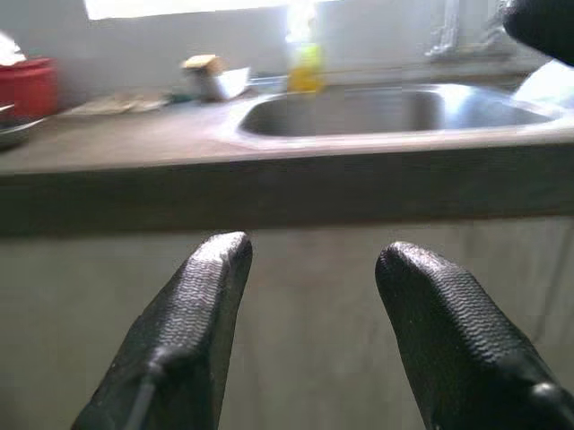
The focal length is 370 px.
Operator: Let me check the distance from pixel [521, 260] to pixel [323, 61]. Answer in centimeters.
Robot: Straight-line distance, pixel [521, 260] to pixel [323, 61]: 57.8 cm.
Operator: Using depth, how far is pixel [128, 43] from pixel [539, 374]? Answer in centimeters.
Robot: The estimated distance from pixel [539, 374] to pixel [128, 43] is 100.5 cm.
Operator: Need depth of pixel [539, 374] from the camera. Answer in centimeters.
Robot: Measured from the camera, pixel [539, 374] is 5.6 cm away.
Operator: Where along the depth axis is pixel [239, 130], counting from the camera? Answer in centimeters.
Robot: Pixel [239, 130] has a depth from the camera of 49.9 cm.
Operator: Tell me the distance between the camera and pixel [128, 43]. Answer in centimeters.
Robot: Seen from the camera, pixel [128, 43] lies at a depth of 86.0 cm.
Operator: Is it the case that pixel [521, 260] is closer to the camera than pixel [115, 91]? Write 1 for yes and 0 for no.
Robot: 1
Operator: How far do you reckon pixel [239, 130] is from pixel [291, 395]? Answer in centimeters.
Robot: Between pixel [239, 130] and pixel [291, 395], the distance is 41.5 cm.
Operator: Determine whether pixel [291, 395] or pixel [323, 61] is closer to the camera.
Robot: Of pixel [291, 395] and pixel [323, 61], nearest the camera position is pixel [291, 395].
